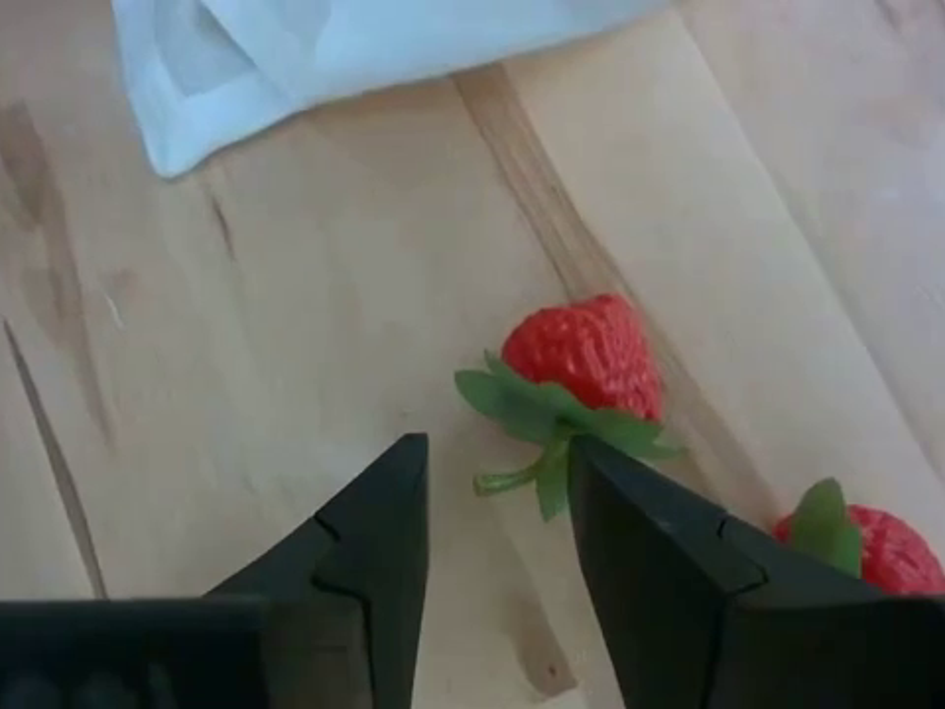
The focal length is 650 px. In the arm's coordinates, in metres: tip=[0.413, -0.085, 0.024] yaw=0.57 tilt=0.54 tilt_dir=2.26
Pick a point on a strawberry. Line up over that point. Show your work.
Strawberry: at (585, 359)
Where the gripper would land: (513, 463)
Offset right in the picture ≈ 0.013 m
Offset up in the picture ≈ 0.019 m
Picture right, in the arm's axes = (cos(yaw), sin(yaw)) = (cos(0.57), sin(0.57)) = (0.842, 0.540)
Picture up, in the arm's axes = (-sin(yaw), cos(yaw)) = (-0.540, 0.842)
Move = offset right · picture right + offset up · picture up = 0.013 · (0.842, 0.540) + 0.019 · (-0.540, 0.842) = (0.001, 0.023) m
Goal = tip + move = (0.413, -0.085) + (0.001, 0.023) = (0.414, -0.062) m
Distance to move = √(0.001² + 0.023²) = 0.023 m
Lined up to begin with (within 0.02 m)? 0.023 ≥ 0.02, so no
